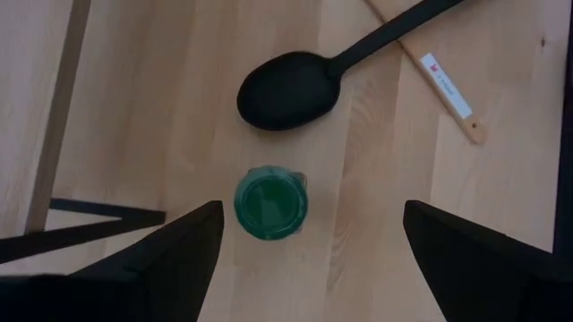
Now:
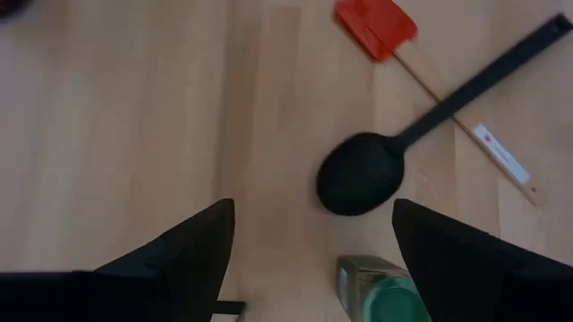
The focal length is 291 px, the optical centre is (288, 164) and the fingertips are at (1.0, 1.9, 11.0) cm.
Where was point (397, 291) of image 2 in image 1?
[272, 177]
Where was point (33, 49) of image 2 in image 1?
out of view
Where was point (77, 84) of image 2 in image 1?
out of view
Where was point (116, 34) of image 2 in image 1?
out of view
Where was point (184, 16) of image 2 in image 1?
out of view
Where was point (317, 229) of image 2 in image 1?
[238, 143]
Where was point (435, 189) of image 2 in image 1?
[372, 119]
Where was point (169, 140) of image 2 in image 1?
out of view
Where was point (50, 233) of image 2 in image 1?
out of view
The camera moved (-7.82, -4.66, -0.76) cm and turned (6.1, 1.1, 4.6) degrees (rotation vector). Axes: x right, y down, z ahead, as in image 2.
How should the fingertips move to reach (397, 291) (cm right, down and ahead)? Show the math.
Same point in image 1: (272, 177)
Lens distortion: small
With the camera's turn undone = (272, 177) rotated by (-6.1, -1.1, -4.6) degrees = (269, 210)
Shift in x = 269 - 397 = -128 px
Pixels from centre = 269 - 288 = -19 px
Depth = (focal length · move right - pixels from centre · move ahead) / shift = (291 · (-7.82) - (-19) · (-0.76)) / (-128) = (-2275.62 - 14.44) / (-128) = -2290.06 / (-128) = 17.9 cm
Right of the camera = (x - centre x) · depth / focal length = (397 - 288) · 17.9 / 291 = 6.7 cm
Down from the camera = (y - centre y) · depth / focal length = (291 - 164) · 17.9 / 291 = 7.8 cm
Offset = (right, down, depth) - fingertips = (6.7, 7.8, 17.9) - (1.0, 1.9, 11.0) = (5.7, 5.9, 6.9) cm
Is that point where the fingertips would close? no
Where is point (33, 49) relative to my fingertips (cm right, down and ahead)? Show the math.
Same point in image 1: out of view, so can't triangulate
Estimated depth ≈ 16.0 cm
Right of the camera ≈ -14.2 cm
Down from the camera ≈ -6.4 cm
Offset = (right, down, depth) - fingertips = (-14.2, -6.4, 16.0) - (1.0, 1.9, 11.0) = (-15.2, -8.3, 5.0) cm
Is that point where the fingertips would close? no
